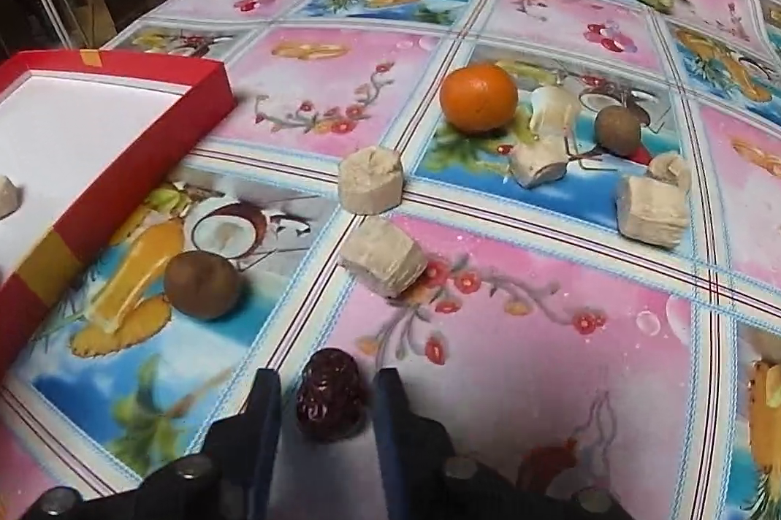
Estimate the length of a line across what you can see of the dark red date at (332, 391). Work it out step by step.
Real span ≈ 2.7 cm
Opposite edges: (329, 443), (335, 347)
Span in the image = sqrt((335 - 329)^2 + (443 - 347)^2) = 96 px
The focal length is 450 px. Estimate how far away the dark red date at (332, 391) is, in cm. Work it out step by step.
Distance from the camera = focal length * real span / span in the image = 450 * 2.7 / 96 = 12.7 cm
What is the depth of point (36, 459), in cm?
13.2
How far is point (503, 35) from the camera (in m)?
0.24
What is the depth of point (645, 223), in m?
0.13
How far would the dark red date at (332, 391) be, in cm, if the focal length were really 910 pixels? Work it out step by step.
Distance from the camera = focal length * real span / span in the image = 910 * 2.7 / 96 = 25.6 cm
